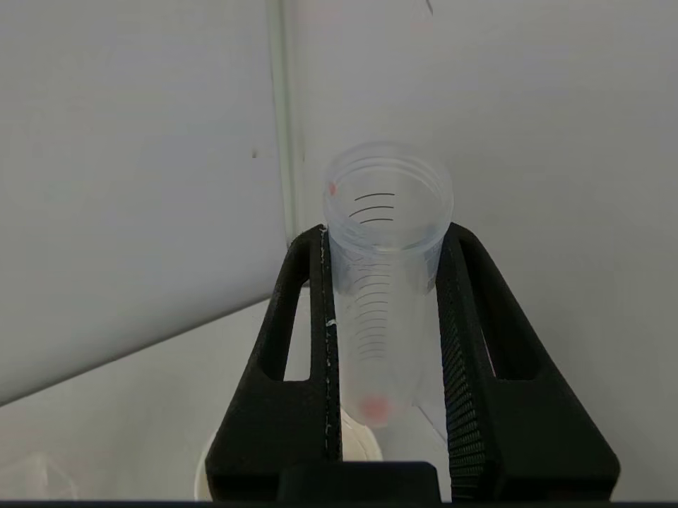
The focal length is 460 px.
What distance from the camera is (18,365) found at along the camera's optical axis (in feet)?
1.036

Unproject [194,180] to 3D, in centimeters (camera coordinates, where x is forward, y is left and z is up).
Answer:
(30.6, 9.5, 4.8)

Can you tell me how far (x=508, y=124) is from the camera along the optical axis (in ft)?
0.519

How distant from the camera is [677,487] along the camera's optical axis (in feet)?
0.491

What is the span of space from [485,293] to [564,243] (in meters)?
0.069

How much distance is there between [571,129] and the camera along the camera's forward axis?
0.138 metres

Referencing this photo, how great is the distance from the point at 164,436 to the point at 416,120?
0.248m

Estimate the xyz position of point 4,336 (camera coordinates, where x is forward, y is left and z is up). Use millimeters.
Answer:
(298, 216, -53)

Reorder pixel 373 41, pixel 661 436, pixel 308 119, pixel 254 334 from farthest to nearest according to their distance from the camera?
pixel 254 334
pixel 308 119
pixel 373 41
pixel 661 436

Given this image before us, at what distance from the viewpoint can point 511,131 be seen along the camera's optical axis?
0.158 metres

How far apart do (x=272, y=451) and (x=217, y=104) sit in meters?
0.253

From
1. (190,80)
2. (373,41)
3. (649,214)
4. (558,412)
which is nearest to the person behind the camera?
(558,412)

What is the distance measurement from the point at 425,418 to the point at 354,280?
0.726 ft

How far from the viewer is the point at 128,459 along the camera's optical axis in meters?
0.285

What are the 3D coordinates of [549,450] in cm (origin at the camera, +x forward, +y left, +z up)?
(6.8, -3.2, -2.9)

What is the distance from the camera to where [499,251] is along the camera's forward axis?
18.5 cm

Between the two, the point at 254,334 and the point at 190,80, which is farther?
the point at 254,334

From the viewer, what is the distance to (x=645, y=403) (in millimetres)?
149

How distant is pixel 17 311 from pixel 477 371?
31.2 centimetres

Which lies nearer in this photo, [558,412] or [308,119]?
[558,412]

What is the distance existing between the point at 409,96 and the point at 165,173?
16.8 cm

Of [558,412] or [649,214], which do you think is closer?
[558,412]

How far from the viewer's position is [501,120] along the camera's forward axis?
0.161 metres
